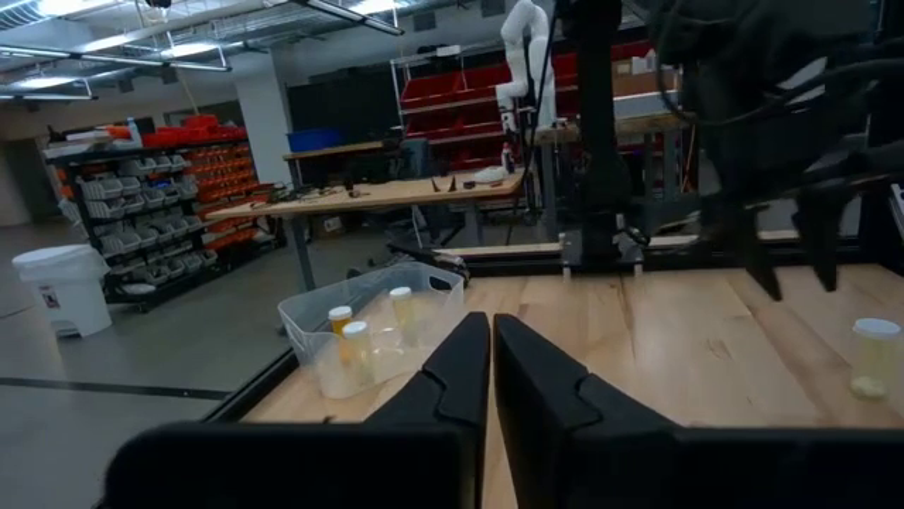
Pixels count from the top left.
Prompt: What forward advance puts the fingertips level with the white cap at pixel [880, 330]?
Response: about 22 cm

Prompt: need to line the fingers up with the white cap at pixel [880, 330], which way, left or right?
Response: right

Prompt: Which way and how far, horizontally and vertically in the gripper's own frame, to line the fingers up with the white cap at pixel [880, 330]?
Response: right by 33 cm and down by 12 cm

